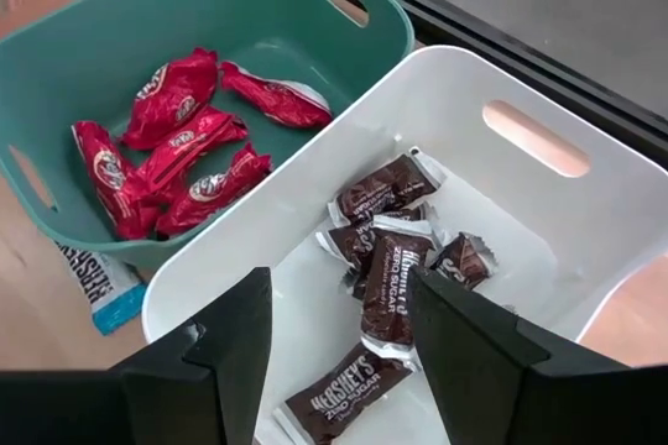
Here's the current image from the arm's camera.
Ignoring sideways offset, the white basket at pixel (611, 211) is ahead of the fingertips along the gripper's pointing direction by 7.7 cm.
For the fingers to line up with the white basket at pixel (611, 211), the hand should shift 12.6 cm to the right.
